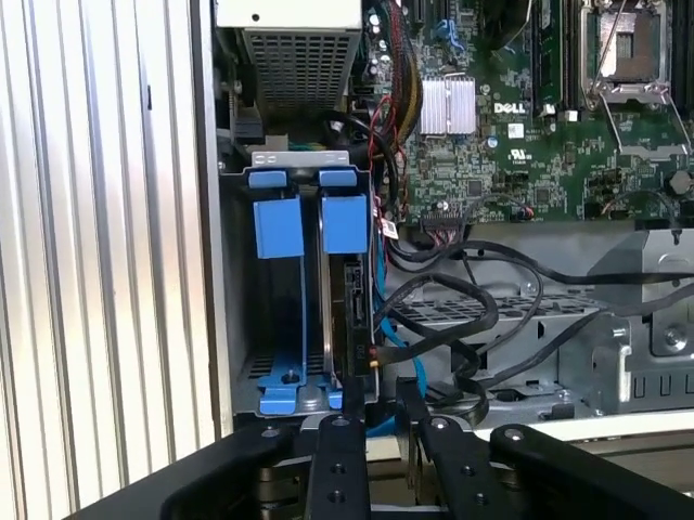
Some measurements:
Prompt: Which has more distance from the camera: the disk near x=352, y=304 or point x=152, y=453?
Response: point x=152, y=453

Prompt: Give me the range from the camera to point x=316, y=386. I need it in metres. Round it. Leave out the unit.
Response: 0.23

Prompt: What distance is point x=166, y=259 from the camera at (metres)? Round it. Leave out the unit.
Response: 0.34

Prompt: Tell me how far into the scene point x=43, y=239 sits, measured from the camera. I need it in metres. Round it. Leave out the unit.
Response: 0.33

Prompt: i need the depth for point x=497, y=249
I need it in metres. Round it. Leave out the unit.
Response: 0.36

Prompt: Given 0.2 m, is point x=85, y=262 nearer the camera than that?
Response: no

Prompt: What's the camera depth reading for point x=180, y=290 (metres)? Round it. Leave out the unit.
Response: 0.34

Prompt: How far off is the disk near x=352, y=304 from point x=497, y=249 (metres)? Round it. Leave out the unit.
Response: 0.20

